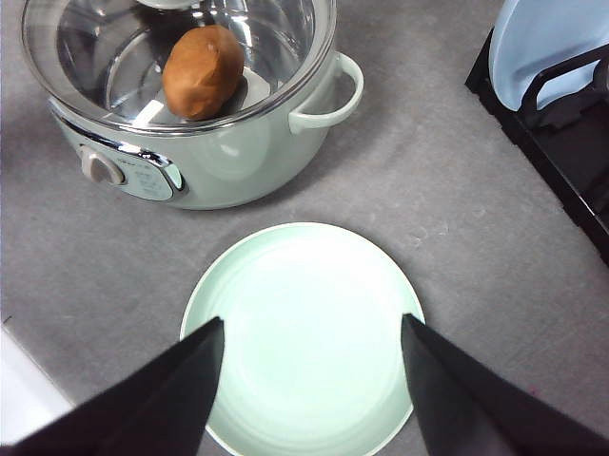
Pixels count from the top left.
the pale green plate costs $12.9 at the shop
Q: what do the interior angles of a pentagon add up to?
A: 540 degrees
Q: Between the potato at [202, 71] and the spot at [542, 410], what's the distance?
A: 354 millimeters
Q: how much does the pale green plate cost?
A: the pale green plate costs $12.9.
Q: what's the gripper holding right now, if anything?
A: nothing, it's empty
Q: Is it the spot at [308, 207] or the spot at [414, 294] that's closer to the camera?
A: The spot at [414, 294]
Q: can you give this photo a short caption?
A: kitchen items on a grey surface
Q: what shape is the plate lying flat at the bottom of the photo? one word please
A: round
